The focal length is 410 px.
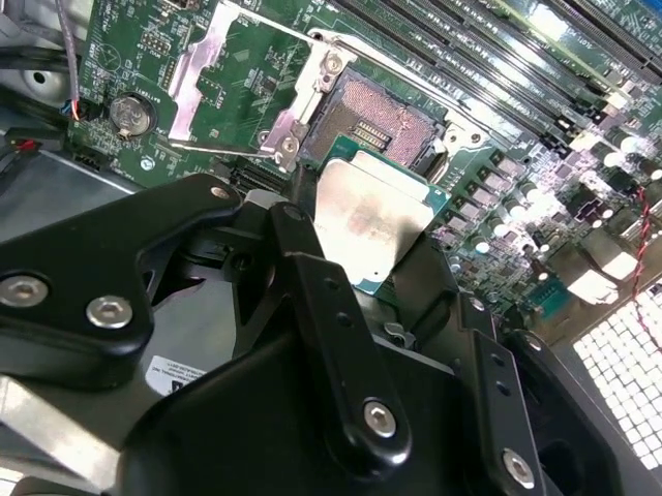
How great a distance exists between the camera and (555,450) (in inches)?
3.66

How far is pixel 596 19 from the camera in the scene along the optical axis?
18.0 centimetres

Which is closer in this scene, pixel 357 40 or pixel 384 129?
pixel 357 40

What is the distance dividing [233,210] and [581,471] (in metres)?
0.10

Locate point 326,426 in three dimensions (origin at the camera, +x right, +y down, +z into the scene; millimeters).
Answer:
(-1, 27, 62)

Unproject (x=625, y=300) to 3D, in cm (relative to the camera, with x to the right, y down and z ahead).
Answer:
(16.4, 3.0, 22.5)

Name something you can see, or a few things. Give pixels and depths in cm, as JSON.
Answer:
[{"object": "cpu cover", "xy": [202, 63], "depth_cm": 15.1}]

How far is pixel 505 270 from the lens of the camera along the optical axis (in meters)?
0.26

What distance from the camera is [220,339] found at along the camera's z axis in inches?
7.51

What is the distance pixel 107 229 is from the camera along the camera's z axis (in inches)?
3.00

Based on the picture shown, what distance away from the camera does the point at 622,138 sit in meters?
0.20

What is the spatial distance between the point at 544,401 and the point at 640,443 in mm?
137

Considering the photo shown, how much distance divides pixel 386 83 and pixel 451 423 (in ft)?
0.54

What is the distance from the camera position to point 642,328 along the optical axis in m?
0.21

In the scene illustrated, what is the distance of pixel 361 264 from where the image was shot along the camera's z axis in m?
0.16

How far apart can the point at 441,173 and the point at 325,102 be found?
0.231 feet

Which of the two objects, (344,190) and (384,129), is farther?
(384,129)
